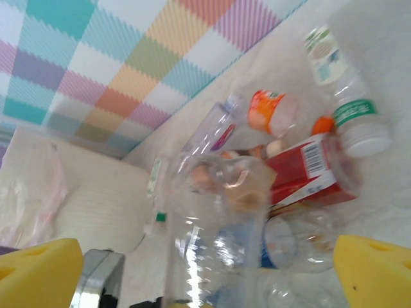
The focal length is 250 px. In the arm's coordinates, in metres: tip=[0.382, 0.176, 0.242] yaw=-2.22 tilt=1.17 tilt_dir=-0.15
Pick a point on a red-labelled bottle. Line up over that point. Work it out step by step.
Red-labelled bottle: pixel (308, 166)
Where the gripper would land: (398, 269)
Error right in the image ≈ -0.029 m
Error up in the image ≈ 0.092 m
Image right, in the arm's axes = (cos(yaw), sin(yaw)) = (cos(-2.22), sin(-2.22)) = (-0.605, -0.797)
Image up, in the arm's axes = (-sin(yaw), cos(yaw)) = (0.797, -0.605)
Move = error right * image right + error up * image up = -0.029 * (-0.605, -0.797) + 0.092 * (0.797, -0.605) = (0.091, -0.033) m
Target = tip + move = (0.382, 0.176) + (0.091, -0.033) = (0.473, 0.143) m
Distance to move = sqrt(0.091^2 + (-0.033)^2) = 0.097 m
Lined up before the move (within 0.02 m)? 0.097 >= 0.02, so no
